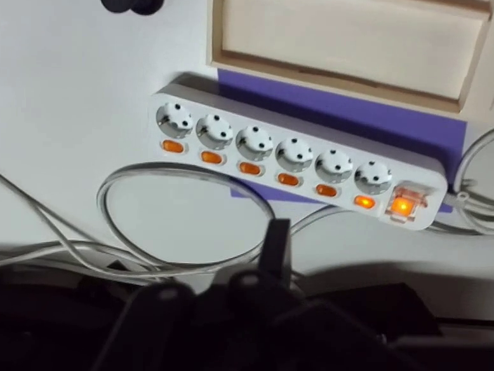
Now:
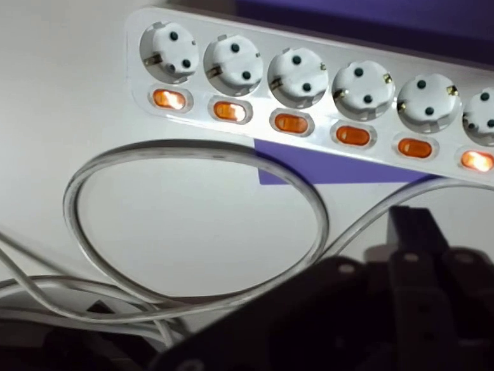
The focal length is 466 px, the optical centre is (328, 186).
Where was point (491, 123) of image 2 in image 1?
[375, 178]
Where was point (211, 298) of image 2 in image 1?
[196, 265]
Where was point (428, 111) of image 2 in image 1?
[337, 167]
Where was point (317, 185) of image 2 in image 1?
[269, 200]
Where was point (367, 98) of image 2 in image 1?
[299, 156]
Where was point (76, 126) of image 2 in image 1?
[109, 149]
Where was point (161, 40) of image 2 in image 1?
[169, 108]
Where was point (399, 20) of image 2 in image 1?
[322, 108]
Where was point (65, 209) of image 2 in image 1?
[98, 200]
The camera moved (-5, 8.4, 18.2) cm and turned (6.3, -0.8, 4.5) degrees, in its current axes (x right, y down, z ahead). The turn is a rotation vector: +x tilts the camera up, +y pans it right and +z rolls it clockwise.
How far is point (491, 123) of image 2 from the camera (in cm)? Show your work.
In image 1: (375, 178)
Lens distortion: small
With the camera's turn undone = (375, 178) rotated by (-6.3, 0.8, -4.5) degrees = (383, 225)
Parallax in x = 383 - 491 = -108 px
Pixels from centre = 383 - 328 = 55 px
Depth = (focal length * move right - pixels from centre * move ahead) / parallax = (466 * (-5) - 55 * 18.2) / (-108) = (-2330 - 1001) / (-108) = -3331 / (-108) = 30.8 cm
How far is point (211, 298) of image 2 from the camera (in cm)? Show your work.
In image 1: (196, 265)
Lens distortion: small
With the camera's turn undone = (196, 265) rotated by (-6.3, 0.8, -4.5) degrees = (208, 329)
Parallax in y = 329 - 298 = 31 px
Pixels from centre = 329 - 186 = 143 px
Depth = (focal length * move down - pixels from centre * move ahead) / parallax = (466 * 8.4 - 143 * 18.2) / 31 = (3914.4 - 2602.6) / 31 = 1311.8 / 31 = 42.3 cm
